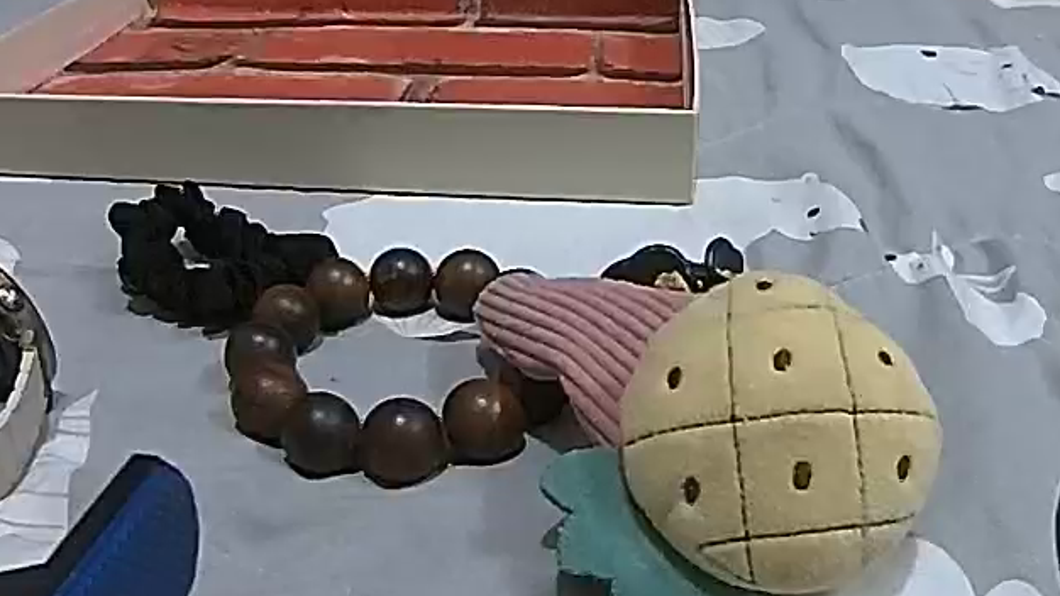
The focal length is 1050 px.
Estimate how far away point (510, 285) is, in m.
0.27
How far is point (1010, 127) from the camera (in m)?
0.44
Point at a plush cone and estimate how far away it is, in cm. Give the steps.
Position in the image: (772, 420)
Edges: (681, 553), (871, 325)
Apparent size = √((871 − 681)² + (553 − 325)²) = 297 px
True size ≈ 5.5 cm
Depth = focal length × true size ÷ apparent size = 1050 × 5.5 ÷ 297 = 19.4 cm
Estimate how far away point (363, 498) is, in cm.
21.9
